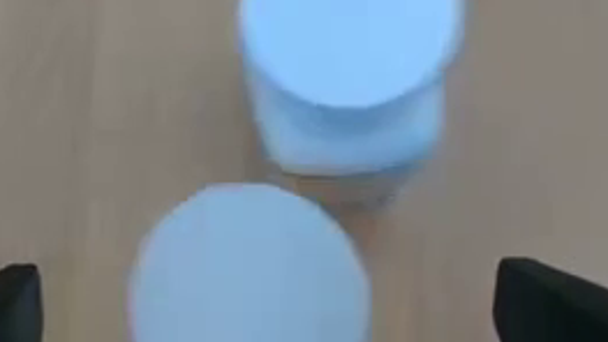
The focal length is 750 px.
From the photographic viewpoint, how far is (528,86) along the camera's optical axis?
22.0cm

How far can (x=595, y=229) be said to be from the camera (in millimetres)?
211

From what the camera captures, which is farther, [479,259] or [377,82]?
[479,259]

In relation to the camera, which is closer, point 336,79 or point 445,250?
point 336,79

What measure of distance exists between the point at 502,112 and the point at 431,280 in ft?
0.17

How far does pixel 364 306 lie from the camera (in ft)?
0.47

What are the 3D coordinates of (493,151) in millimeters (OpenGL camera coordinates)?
(51, 5, -216)

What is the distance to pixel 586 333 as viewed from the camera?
91 mm

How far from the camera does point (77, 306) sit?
8.08 inches

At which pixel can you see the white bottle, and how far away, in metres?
[347,12], 0.135 metres

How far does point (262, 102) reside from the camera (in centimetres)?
14.6

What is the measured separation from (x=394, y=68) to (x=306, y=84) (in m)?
0.01

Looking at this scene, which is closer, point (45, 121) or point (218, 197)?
point (218, 197)

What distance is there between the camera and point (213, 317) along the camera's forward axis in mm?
142

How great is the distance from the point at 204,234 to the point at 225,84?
0.275 ft

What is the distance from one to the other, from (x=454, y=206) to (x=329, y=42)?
0.302 ft

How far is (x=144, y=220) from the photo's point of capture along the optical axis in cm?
21.1

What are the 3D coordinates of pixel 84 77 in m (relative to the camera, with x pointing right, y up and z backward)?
(-0.066, 0.028, -0.220)
